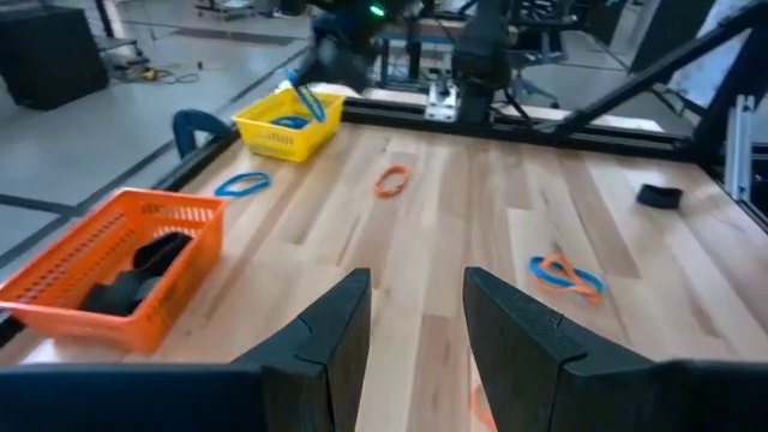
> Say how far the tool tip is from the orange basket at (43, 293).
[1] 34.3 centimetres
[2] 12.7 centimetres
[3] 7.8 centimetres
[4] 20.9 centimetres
1
